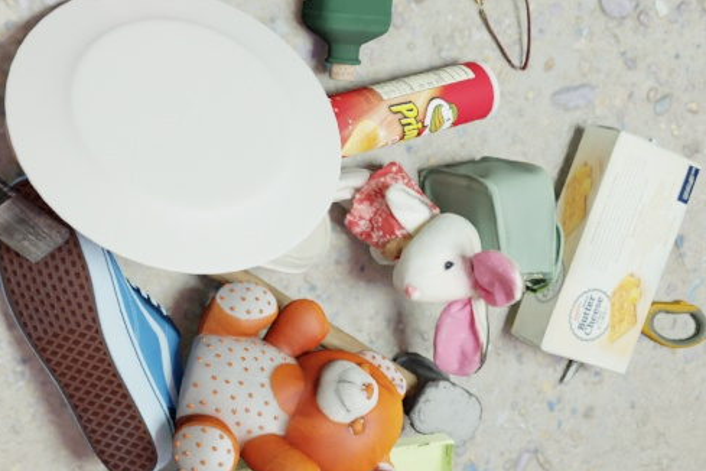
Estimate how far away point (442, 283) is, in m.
1.03
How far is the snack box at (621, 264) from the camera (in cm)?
120.1
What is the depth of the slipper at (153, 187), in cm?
98.9
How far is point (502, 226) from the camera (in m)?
1.08
